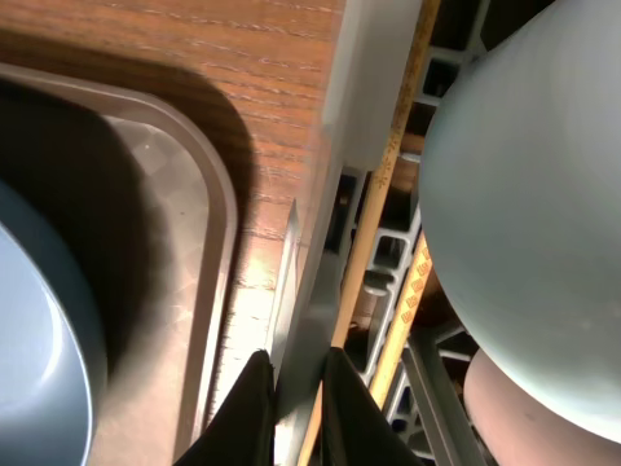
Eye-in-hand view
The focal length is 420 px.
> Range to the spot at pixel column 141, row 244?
About 18.9 centimeters
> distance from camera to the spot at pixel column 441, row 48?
About 14.6 centimeters
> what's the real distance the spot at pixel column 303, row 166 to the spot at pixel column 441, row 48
About 6.7 centimeters
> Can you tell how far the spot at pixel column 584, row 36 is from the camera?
About 8.1 centimeters
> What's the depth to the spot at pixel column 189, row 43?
About 16.4 centimeters
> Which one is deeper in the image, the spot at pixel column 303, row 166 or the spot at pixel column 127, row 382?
The spot at pixel column 127, row 382
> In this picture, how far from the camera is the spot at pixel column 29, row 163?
About 17.8 centimeters
